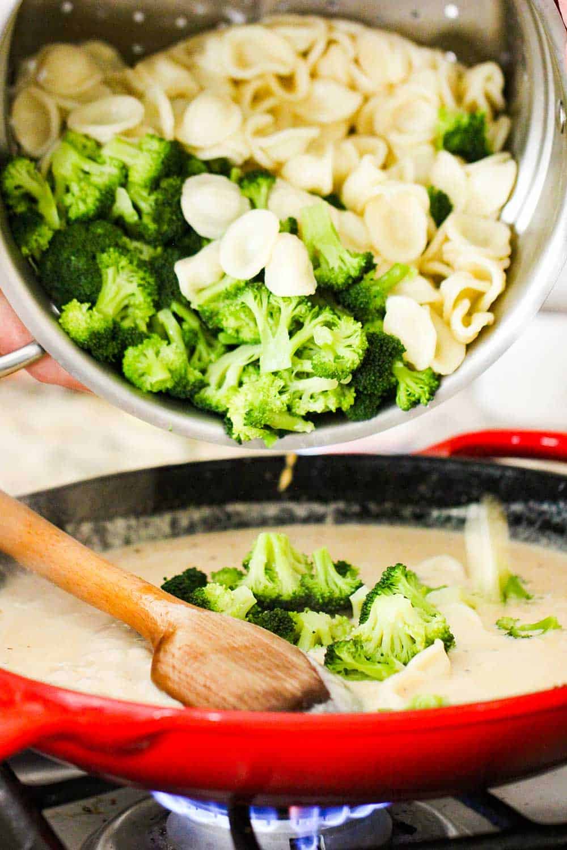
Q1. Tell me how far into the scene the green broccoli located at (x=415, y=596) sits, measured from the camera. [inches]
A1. about 23 inches

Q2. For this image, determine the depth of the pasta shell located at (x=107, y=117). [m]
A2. about 0.66 metres

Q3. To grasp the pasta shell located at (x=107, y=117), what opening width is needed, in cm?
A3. about 2 centimetres

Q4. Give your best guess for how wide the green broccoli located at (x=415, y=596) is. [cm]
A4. about 4 centimetres

